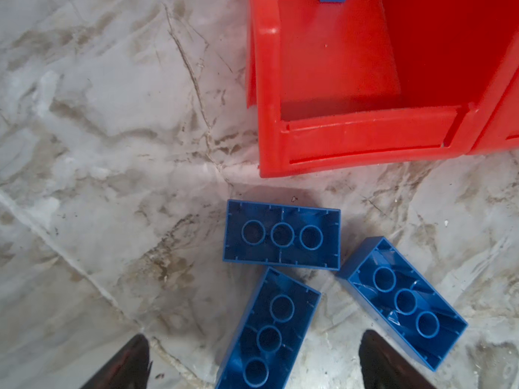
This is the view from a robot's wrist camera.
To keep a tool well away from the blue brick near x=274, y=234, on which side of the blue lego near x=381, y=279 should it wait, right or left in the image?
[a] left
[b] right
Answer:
[b] right
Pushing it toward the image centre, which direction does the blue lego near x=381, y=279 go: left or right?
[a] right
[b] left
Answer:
[b] left
